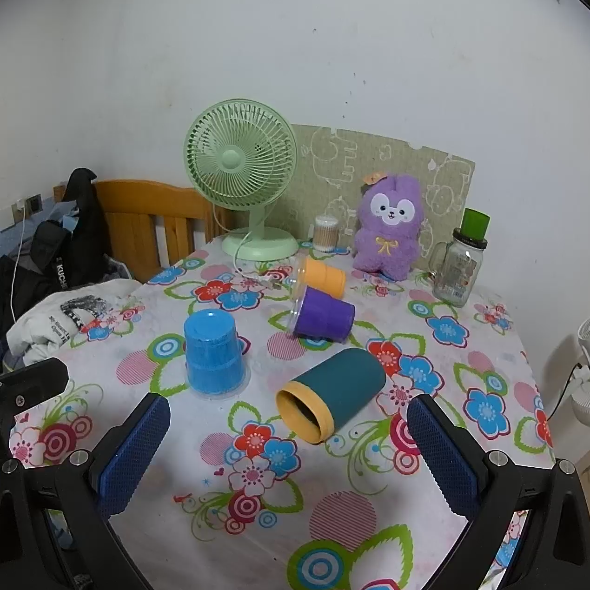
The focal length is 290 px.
Operator: If the green lid were slid straight up to the top edge of the photo, would it still be in the right half?
Robot: Yes.
Operator: If someone named the wrong side of the orange cup located at (312,272) for the green lid from the camera's view, which side would a correction say: right or left?
Robot: Right.
Operator: If the only one of the green fan and the blue cup located at (211,339) left unmoved is the one nearest the lens, is the green fan left unmoved?
Robot: No.
Operator: Would a student be correct in claiming the camera is closer to the blue cup located at (211,339) than to the green fan?
Robot: Yes.
